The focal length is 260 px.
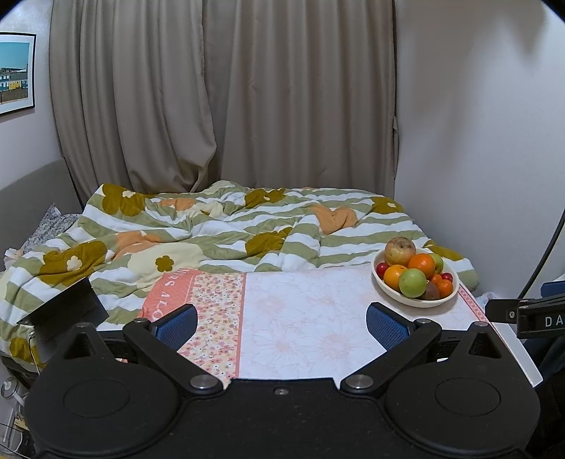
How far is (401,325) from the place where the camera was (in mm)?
102

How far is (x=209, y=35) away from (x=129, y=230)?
3.733 feet

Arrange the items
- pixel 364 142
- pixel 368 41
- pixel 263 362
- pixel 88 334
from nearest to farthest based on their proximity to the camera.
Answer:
pixel 88 334 < pixel 263 362 < pixel 368 41 < pixel 364 142

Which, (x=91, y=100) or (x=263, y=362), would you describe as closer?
(x=263, y=362)

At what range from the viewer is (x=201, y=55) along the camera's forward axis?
1.082 meters

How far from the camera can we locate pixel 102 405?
43 mm

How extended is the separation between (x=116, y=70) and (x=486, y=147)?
1.856 meters

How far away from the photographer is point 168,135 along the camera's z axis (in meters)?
1.295

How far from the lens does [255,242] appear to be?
3.220ft

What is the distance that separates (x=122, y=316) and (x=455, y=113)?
4.892 ft

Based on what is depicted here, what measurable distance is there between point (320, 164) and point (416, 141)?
2.023 feet

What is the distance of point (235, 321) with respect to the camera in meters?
0.441

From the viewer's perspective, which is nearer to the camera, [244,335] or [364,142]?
[244,335]

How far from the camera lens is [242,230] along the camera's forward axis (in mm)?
1089

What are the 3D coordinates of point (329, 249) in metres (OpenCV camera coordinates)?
(0.177, 0.010, 0.995)

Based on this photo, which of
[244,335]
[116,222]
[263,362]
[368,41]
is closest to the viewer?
[263,362]

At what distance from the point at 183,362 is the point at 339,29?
1.677m

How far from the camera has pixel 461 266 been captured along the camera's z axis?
2.278 ft

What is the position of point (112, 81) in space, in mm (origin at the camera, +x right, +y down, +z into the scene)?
(-1007, -977, 1086)

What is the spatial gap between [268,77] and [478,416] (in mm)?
1578

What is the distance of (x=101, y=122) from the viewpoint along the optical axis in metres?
1.189

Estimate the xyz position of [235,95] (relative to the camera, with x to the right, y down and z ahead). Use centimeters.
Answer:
(-26.2, -83.9, 127.5)

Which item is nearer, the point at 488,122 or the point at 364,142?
the point at 488,122
